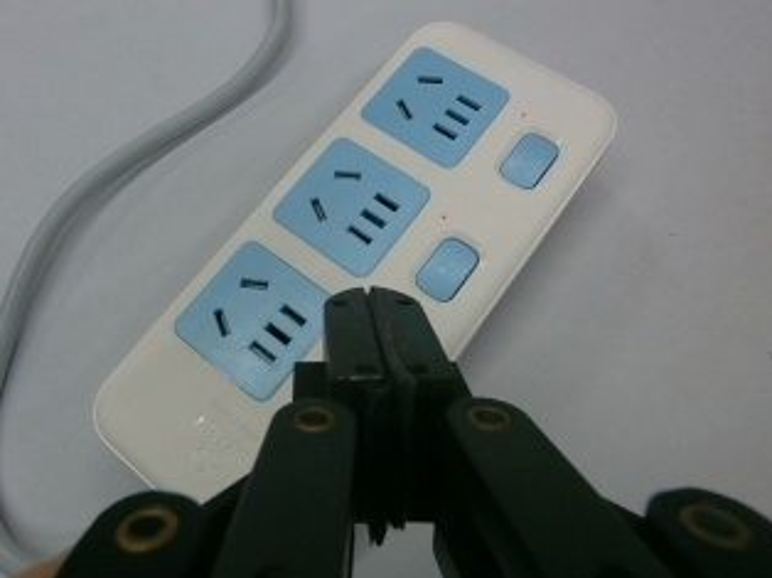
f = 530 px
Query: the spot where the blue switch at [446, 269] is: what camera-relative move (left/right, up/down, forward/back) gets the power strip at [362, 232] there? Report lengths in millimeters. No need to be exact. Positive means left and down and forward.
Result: -22, +11, -5
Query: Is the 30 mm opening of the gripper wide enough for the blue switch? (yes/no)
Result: yes
